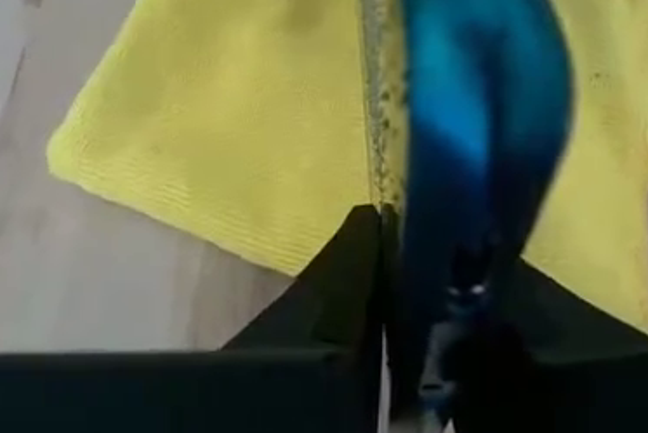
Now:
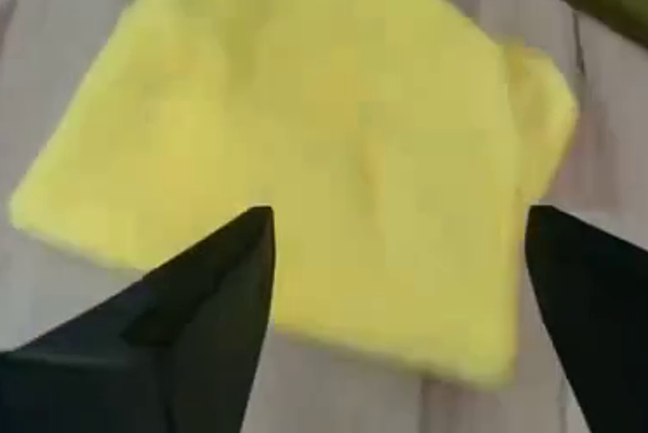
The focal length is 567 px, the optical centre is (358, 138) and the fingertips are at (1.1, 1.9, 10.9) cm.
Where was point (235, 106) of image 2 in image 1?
[296, 41]
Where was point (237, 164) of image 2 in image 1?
[299, 109]
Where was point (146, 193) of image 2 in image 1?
[197, 137]
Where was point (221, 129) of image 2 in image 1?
[280, 67]
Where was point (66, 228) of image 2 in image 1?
[108, 174]
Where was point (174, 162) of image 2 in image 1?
[228, 103]
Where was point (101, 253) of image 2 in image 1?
[146, 201]
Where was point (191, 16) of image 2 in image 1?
out of view
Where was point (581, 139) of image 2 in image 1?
out of view
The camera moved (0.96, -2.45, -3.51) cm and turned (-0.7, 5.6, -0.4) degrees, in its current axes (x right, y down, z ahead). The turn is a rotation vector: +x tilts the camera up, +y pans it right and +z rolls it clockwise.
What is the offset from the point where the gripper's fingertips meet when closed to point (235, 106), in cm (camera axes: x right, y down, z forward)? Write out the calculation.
Match in image 1: (296, 41)
Lens distortion: small
Corrected for the turn = (296, 41) rotated by (0.7, -5.6, 0.4) degrees = (240, 32)
Parallax in y = 32 - 106 = -74 px
Pixels from centre = 32 - 138 = -106 px
Depth = (focal length · move down - pixels from centre · move ahead) / parallax = (567 · (-2.45) - (-106) · (-3.51)) / (-74) = (-1389.15 - 372.06) / (-74) = -1761.21 / (-74) = 23.8 cm
Right of the camera = (x - centre x) · depth / focal length = (235 - 358) · 23.8 / 567 = -5.2 cm
Down from the camera = (y - centre y) · depth / focal length = (106 - 138) · 23.8 / 567 = -1.3 cm
Offset = (right, down, depth) - fingertips = (-5.2, -1.3, 23.8) - (1.1, 1.9, 10.9) = (-6.3, -3.2, 12.9) cm
Between the fingers? no
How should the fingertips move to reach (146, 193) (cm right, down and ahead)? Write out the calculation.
Match in image 1: (197, 137)
Lens distortion: small
Corrected for the turn = (197, 137) rotated by (0.7, -5.6, 0.4) degrees = (135, 129)
Parallax in y = 129 - 193 = -64 px
Pixels from centre = 129 - 138 = -9 px
Depth = (focal length · move down - pixels from centre · move ahead) / parallax = (567 · (-2.45) - (-9) · (-3.51)) / (-64) = (-1389.15 - 31.59) / (-64) = -1420.74 / (-64) = 22.2 cm
Right of the camera = (x - centre x) · depth / focal length = (146 - 358) · 22.2 / 567 = -8.3 cm
Down from the camera = (y - centre y) · depth / focal length = (193 - 138) · 22.2 / 567 = 2.2 cm
Offset = (right, down, depth) - fingertips = (-8.3, 2.2, 22.2) - (1.1, 1.9, 10.9) = (-9.4, 0.3, 11.3) cm
Between the fingers? no
